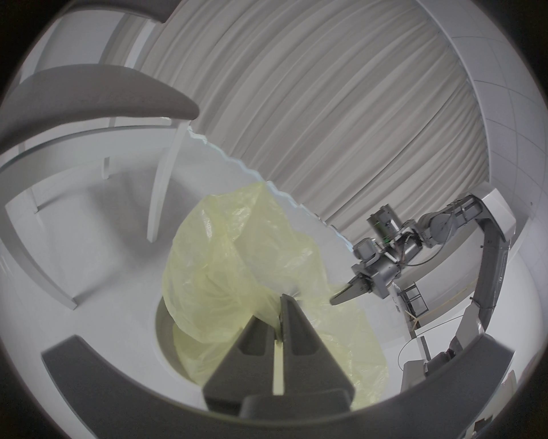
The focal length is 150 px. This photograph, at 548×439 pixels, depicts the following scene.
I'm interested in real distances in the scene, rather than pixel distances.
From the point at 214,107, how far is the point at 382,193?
1807 mm

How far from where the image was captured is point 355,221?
1561 mm

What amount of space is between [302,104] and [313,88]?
0.167 m

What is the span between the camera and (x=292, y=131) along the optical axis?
1127 mm

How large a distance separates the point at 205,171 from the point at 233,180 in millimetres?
223

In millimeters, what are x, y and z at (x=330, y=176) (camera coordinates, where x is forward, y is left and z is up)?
(1305, -522, 419)

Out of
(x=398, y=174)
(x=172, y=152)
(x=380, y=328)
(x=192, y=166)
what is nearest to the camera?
(x=172, y=152)

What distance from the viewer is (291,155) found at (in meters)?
1.236

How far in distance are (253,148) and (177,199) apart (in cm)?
86.7

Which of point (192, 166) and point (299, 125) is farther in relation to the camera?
point (299, 125)

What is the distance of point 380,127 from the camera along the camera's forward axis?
0.993 meters

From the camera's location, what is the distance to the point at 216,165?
101.6 centimetres

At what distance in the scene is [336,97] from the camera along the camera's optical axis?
920 millimetres

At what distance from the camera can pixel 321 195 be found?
56.00 inches

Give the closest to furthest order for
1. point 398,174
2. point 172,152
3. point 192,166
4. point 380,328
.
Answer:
point 172,152 → point 192,166 → point 380,328 → point 398,174

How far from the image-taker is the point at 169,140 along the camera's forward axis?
8.79 inches

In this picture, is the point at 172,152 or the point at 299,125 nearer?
the point at 172,152

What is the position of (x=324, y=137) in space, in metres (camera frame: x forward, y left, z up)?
(1.118, -0.420, 0.715)

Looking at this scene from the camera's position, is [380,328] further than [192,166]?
Yes

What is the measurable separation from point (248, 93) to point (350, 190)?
1.270m

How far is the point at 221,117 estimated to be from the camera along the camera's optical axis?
41.17 inches

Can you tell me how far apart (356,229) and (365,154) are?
87.6 centimetres

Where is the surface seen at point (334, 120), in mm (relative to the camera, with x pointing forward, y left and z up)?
(1037, -494, 844)
